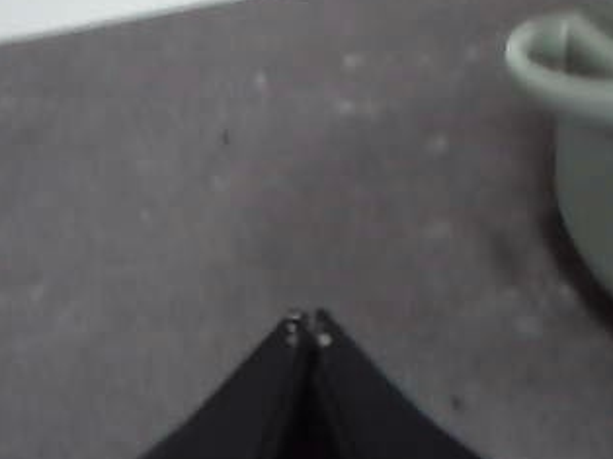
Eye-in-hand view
Between the spot at (282, 250) and the spot at (143, 65), the one that lies farther from the camera is the spot at (143, 65).
Of the spot at (543, 206) and the spot at (590, 170), the more remote from the camera is the spot at (543, 206).
The spot at (41, 354) has a depth from the camera of 39 centimetres.
